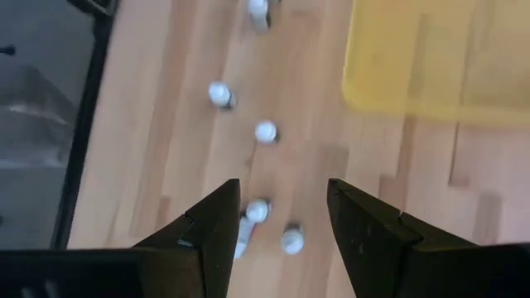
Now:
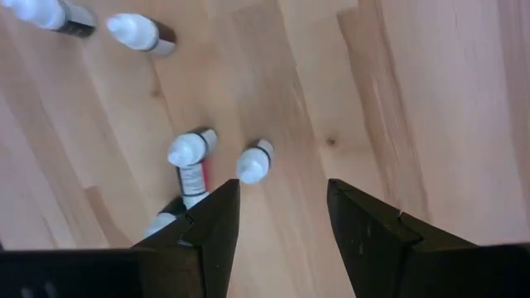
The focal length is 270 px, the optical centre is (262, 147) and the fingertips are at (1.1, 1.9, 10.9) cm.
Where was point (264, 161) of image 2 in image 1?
[302, 242]
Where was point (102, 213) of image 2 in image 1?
[162, 218]
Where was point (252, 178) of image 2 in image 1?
[292, 251]
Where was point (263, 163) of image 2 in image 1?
[301, 244]
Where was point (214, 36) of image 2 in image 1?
[302, 150]
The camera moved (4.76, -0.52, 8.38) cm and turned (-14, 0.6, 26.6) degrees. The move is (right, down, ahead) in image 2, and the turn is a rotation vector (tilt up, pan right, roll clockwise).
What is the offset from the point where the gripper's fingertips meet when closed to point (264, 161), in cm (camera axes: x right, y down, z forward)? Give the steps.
Same point in image 1: (302, 242)
Lens distortion: small
Without the rotation = (302, 242) rotated by (14, -0.6, -26.6) degrees = (319, 149)
Parallax in x = 319 - 264 = 55 px
Pixels from centre = 319 - 262 = 57 px
Depth = (focal length * move right - pixels from centre * move ahead) / parallax = (270 * 4.76 - 57 * 8.38) / 55 = (1285.2 - 477.66) / 55 = 807.54 / 55 = 14.7 cm
Right of the camera = (x - centre x) * depth / focal length = (264 - 262) * 14.7 / 270 = 0.1 cm
Down from the camera = (y - centre y) * depth / focal length = (161 - 147) * 14.7 / 270 = 0.8 cm
Offset = (right, down, depth) - fingertips = (0.1, 0.8, 14.7) - (1.1, 1.9, 10.9) = (-1.0, -1.1, 3.8) cm
Between the fingers? no
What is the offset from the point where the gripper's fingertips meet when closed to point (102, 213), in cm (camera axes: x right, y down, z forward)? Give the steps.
Same point in image 1: (162, 218)
Lens distortion: small
Without the rotation = (162, 218) rotated by (14, -0.6, -26.6) degrees = (190, 188)
Parallax in x = 190 - 102 = 88 px
Pixels from centre = 190 - 262 = -72 px
Depth = (focal length * move right - pixels from centre * move ahead) / parallax = (270 * 4.76 - (-72) * 8.38) / 88 = (1285.2 - (-603.36)) / 88 = 1888.56 / 88 = 21.5 cm
Right of the camera: about -12.9 cm
Down from the camera: about 5.3 cm
Offset = (right, down, depth) - fingertips = (-12.9, 5.3, 21.5) - (1.1, 1.9, 10.9) = (-14.0, 3.4, 10.6) cm
Between the fingers? no
